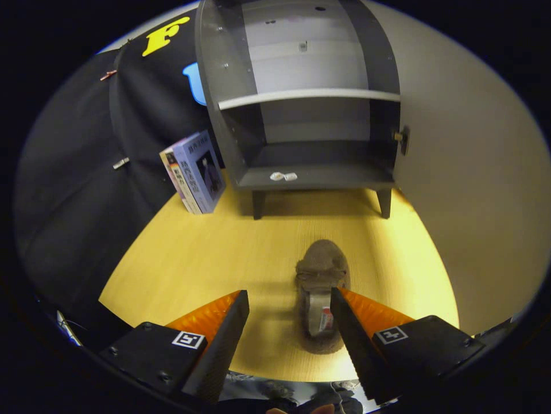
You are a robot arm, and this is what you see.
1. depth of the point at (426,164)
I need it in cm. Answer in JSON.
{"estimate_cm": 20.5}
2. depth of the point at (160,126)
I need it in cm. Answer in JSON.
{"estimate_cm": 66.5}
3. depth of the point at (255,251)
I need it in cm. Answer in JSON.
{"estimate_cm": 38.5}
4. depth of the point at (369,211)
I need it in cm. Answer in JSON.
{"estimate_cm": 42.0}
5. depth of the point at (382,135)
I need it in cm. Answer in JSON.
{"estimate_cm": 38.3}
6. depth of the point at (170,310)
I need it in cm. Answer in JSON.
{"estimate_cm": 28.0}
